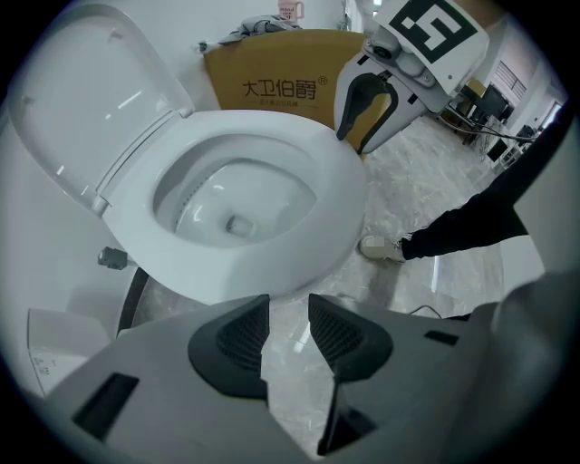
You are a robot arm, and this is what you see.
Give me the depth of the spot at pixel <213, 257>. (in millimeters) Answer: 121 mm.
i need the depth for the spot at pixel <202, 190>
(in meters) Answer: 0.357 m.
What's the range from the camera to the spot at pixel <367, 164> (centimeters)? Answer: 70.4 cm.
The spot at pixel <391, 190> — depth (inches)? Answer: 24.6 in.
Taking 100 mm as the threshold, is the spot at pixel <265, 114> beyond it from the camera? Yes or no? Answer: Yes.
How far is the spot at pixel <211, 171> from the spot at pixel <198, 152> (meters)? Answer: 0.083 m.
